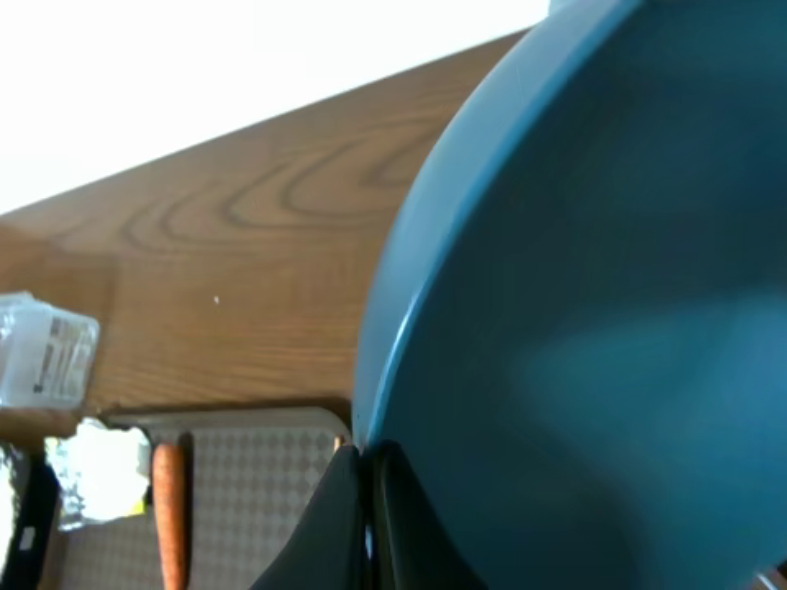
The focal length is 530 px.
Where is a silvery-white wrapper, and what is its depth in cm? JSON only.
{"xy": [97, 459], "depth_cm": 54.7}
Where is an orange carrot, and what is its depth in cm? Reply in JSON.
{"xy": [169, 485], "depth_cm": 48.6}
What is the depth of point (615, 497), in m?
0.152
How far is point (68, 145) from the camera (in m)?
0.716
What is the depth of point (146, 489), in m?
0.518
